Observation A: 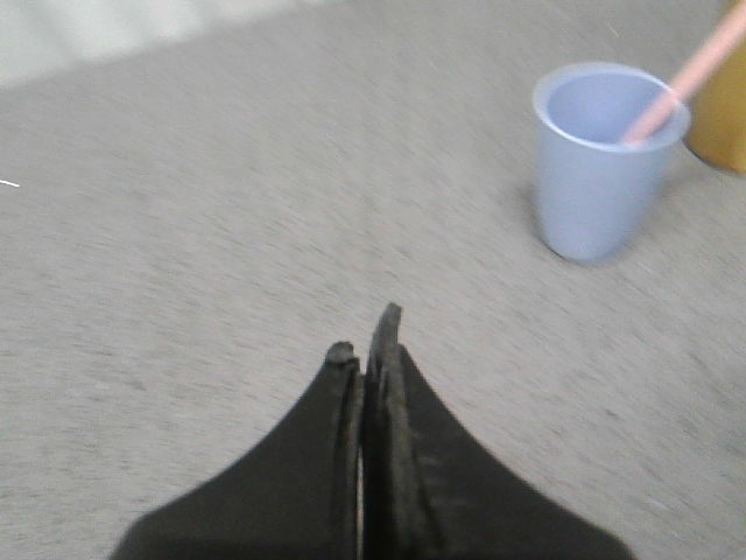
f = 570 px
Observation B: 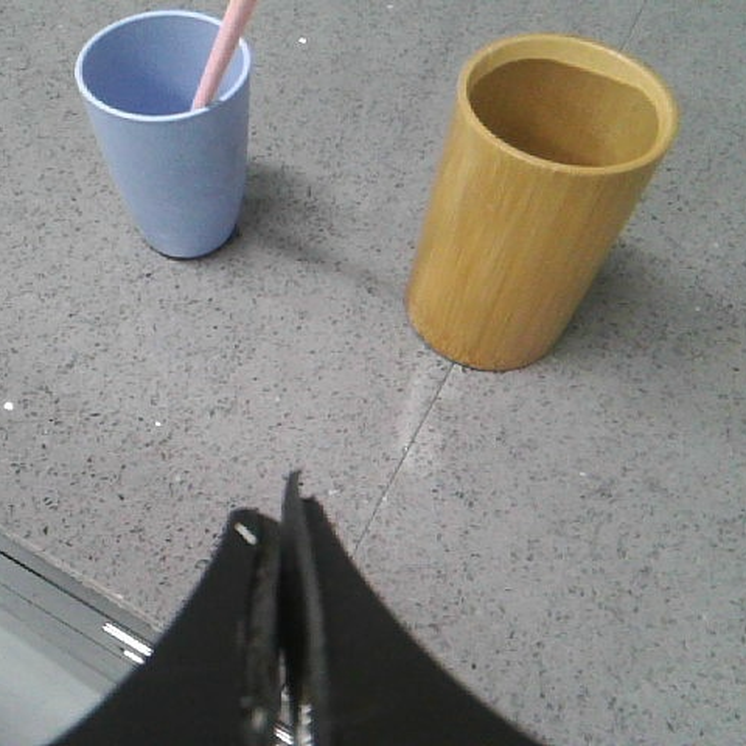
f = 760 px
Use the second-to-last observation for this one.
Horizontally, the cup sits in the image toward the right.
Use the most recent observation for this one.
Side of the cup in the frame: left.
